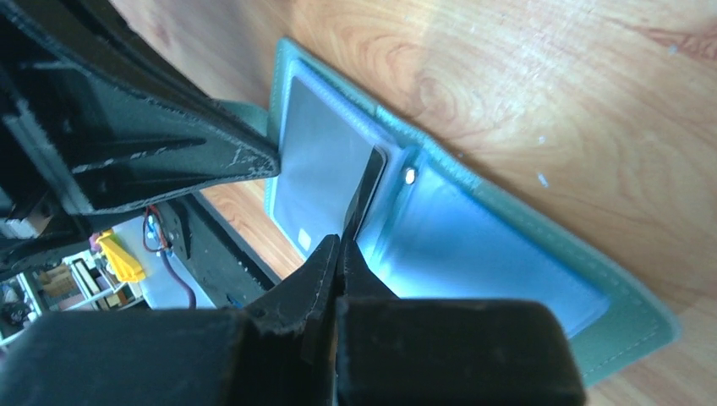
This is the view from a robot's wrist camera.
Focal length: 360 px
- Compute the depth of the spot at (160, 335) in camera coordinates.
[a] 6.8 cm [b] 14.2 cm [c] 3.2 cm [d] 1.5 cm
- [c]
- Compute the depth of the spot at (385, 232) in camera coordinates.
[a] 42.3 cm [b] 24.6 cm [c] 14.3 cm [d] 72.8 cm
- [c]
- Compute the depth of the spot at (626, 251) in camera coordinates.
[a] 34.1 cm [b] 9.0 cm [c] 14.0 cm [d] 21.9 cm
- [b]
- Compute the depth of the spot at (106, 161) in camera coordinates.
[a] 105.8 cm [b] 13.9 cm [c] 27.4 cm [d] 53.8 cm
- [b]
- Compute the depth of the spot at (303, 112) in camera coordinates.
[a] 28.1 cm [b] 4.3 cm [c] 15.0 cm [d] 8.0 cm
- [c]
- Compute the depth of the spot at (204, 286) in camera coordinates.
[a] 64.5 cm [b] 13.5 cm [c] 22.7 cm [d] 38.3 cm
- [d]
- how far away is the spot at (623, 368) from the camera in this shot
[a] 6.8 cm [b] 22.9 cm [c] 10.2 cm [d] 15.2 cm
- [c]
